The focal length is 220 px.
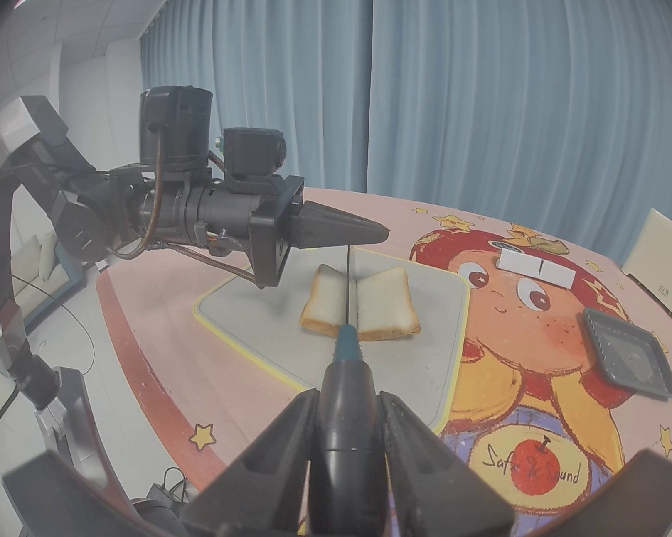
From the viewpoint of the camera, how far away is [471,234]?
341 millimetres

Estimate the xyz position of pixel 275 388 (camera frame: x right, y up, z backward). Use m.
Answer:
(-0.044, -0.084, -0.136)

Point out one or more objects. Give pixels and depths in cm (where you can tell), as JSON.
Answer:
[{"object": "bread", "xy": [382, 301], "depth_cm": 18.6}, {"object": "knife", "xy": [345, 349]}, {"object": "cutting board", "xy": [260, 322], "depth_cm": 19.0}]

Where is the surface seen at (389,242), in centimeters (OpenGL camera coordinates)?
(8.0, 4.0, -31.9)

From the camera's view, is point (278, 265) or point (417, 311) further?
point (417, 311)

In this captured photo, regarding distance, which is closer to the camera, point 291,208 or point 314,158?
point 291,208

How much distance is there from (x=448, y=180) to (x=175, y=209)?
1.016 metres

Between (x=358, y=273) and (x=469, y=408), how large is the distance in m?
0.173

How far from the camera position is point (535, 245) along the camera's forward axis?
1.022ft

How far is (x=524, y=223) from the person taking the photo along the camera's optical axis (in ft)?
2.387

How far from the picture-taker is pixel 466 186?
81.2cm

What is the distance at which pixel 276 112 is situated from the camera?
1138mm

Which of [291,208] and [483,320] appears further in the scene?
[483,320]

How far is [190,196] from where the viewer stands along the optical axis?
137 mm

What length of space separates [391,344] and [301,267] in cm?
14.8

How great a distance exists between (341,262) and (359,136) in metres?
0.927

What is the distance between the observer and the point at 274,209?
12.5cm

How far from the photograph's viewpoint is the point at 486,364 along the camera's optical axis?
0.137 meters
